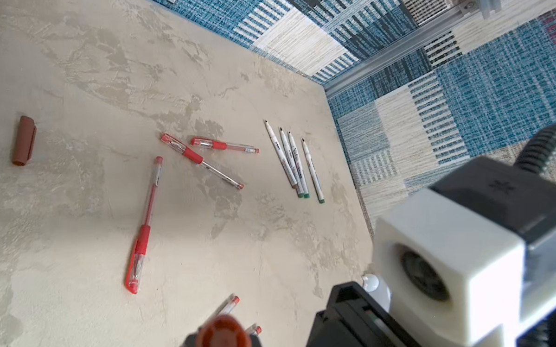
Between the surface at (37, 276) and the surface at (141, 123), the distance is 0.194 metres.
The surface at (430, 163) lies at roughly 0.805 metres from the camera.
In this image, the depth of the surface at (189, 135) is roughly 0.421 metres.
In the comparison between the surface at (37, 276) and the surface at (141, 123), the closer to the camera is the surface at (37, 276).
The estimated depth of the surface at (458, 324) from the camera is 0.096 metres.
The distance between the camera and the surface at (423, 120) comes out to 0.815 metres.
